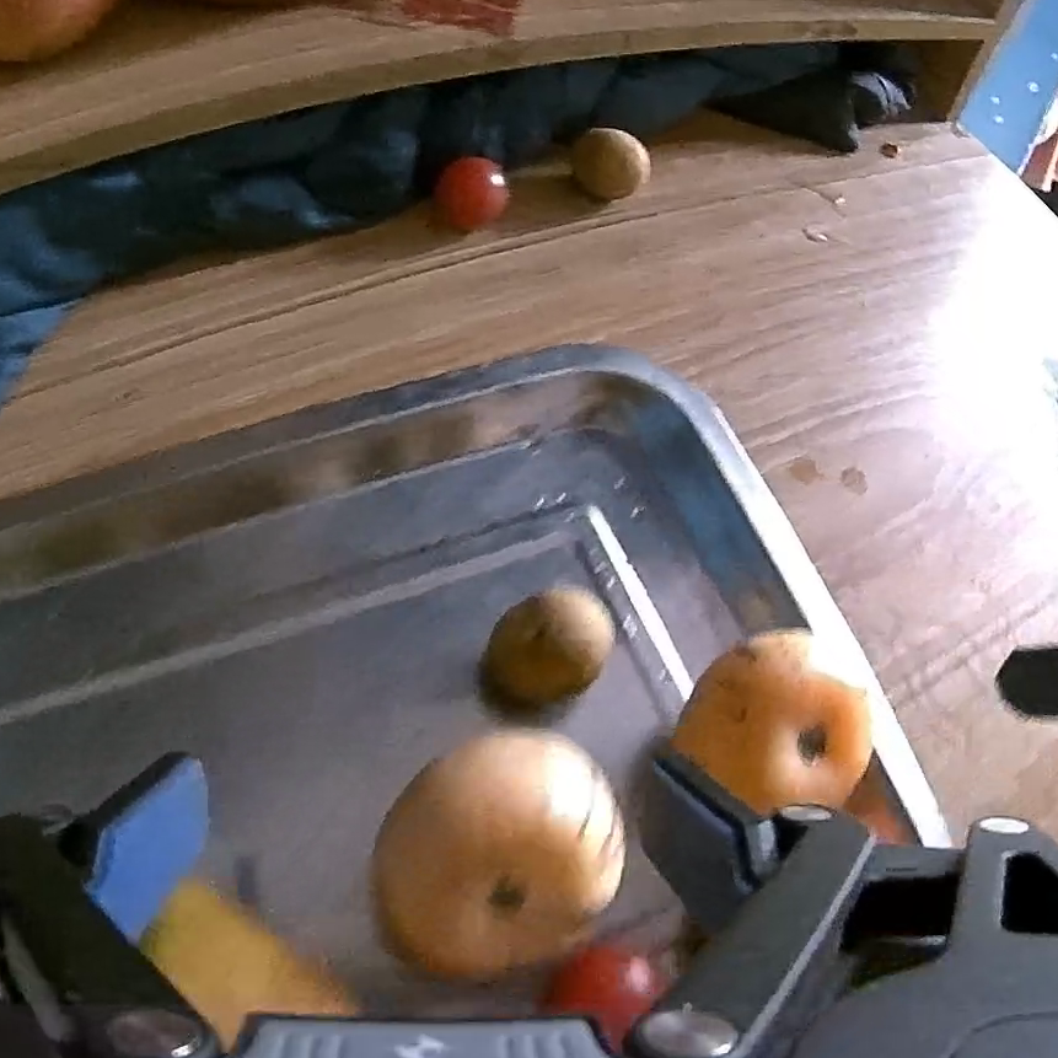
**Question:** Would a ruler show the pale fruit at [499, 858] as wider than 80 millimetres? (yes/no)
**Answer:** no

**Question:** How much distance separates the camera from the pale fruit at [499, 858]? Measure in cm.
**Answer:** 16.5 centimetres

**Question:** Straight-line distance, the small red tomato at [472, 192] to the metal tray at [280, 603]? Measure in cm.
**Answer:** 15.7 centimetres

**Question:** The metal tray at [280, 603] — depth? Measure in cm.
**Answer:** 23.2 centimetres

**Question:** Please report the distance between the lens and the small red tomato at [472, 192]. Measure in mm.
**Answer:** 292 millimetres

